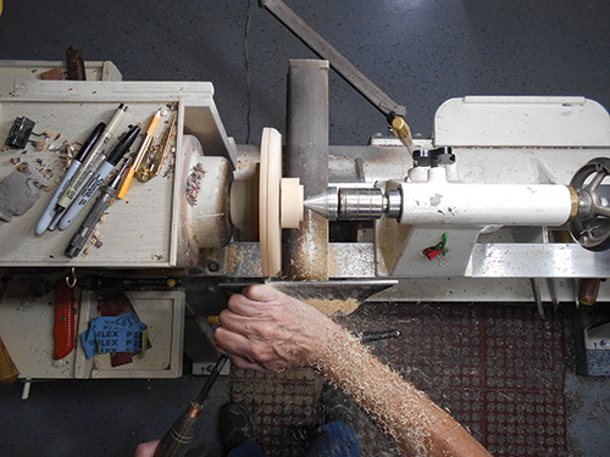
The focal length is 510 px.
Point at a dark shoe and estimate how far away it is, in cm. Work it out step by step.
Location: (236, 427)
Edge pixels: (234, 403), (238, 445)
Size in pixels = sqrt((238 - 234)^2 + (445 - 403)^2) = 42 px
True size: about 11.0 cm
Depth = focal length * true size / size in pixels = 510 * 11.0 / 42 = 133.6 cm
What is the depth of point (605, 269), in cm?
91.4
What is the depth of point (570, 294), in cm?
113.1
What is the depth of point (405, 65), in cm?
162.0
